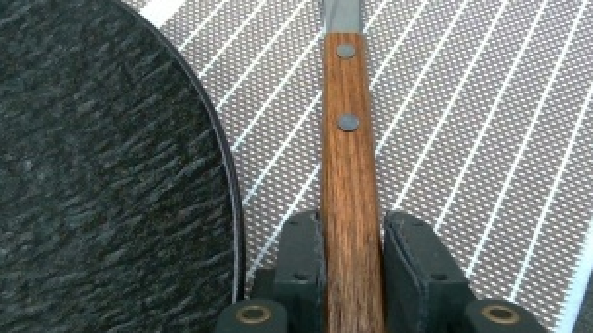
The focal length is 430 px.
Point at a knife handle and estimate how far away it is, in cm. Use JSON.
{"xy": [355, 314], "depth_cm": 8.7}
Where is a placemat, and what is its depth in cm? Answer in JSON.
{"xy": [512, 71], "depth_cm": 14.1}
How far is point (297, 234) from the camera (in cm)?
8.8
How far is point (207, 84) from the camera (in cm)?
13.8
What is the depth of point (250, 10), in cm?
15.0
